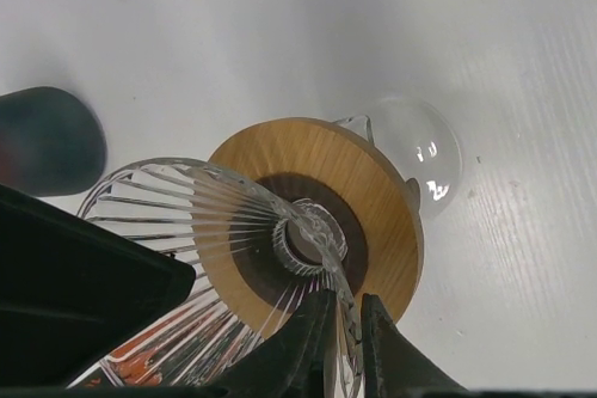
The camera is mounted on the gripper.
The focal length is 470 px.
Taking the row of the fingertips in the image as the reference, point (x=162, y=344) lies below it.
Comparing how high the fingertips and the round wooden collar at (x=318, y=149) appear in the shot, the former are lower.
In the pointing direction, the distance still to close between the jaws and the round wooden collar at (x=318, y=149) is 5 cm.
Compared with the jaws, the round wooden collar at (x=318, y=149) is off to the left.
